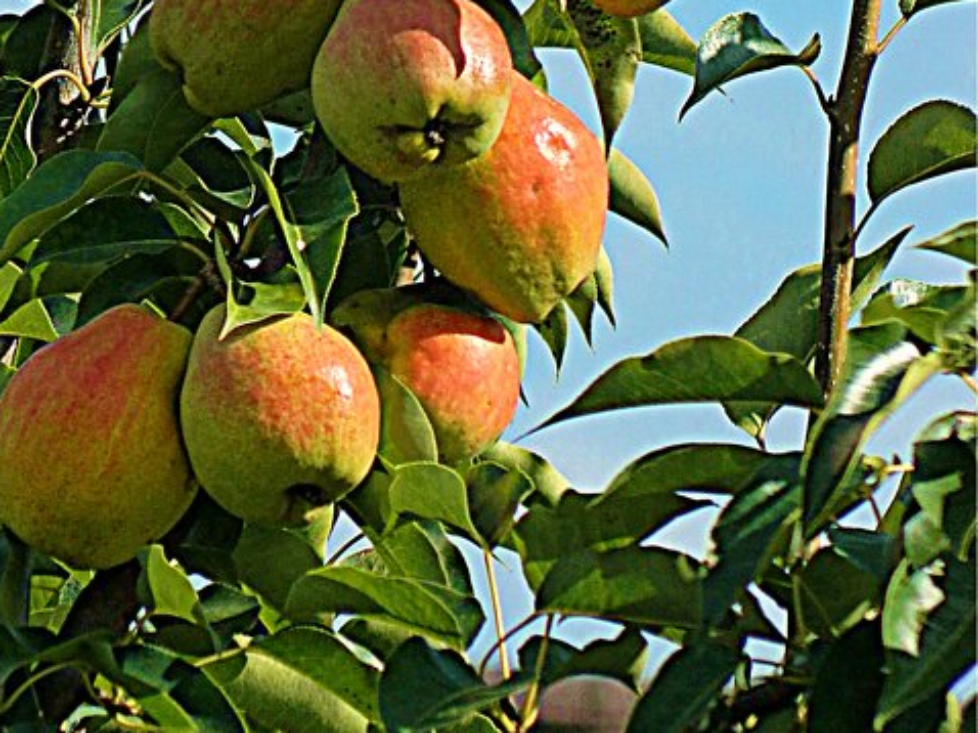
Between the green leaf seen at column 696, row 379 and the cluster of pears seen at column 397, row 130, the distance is 129 mm.
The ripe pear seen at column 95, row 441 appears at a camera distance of 1053 mm.
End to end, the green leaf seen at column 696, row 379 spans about 89 mm.
